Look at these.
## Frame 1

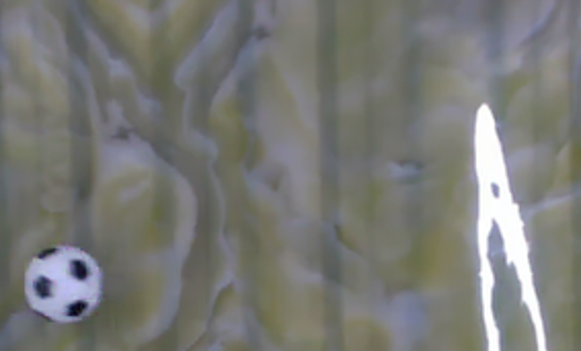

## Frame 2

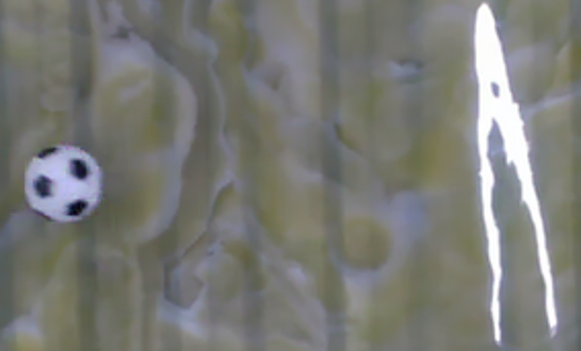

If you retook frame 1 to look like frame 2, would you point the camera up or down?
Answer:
down
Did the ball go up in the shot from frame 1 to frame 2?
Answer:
yes
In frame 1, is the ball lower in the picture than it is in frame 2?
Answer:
yes
